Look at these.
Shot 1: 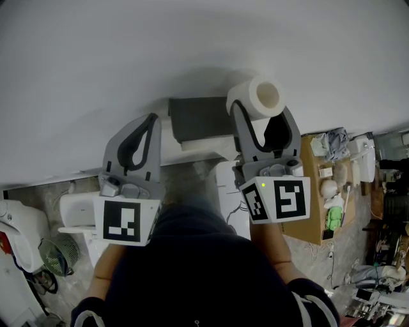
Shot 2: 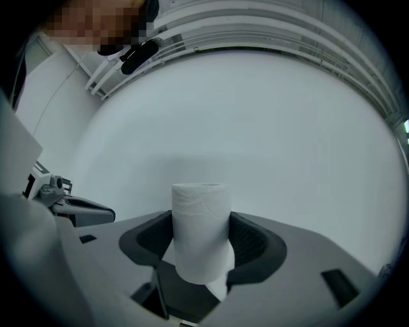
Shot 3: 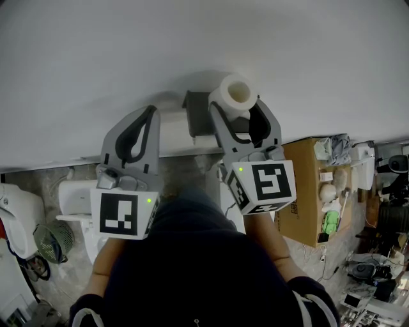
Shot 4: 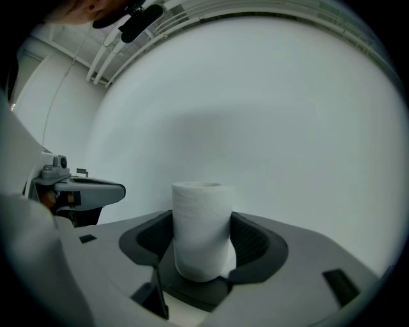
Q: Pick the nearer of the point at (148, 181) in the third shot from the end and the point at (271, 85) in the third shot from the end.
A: point at (148, 181) in the third shot from the end
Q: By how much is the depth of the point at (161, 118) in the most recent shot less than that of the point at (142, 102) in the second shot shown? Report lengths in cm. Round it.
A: 22
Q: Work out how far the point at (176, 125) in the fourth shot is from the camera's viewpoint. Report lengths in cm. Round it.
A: 24
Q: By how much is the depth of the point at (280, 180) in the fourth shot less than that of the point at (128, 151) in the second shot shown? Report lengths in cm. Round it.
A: 17
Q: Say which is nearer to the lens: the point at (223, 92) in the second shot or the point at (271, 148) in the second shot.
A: point at (271, 148) in the second shot
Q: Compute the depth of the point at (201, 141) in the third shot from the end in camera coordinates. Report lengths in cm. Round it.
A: 27
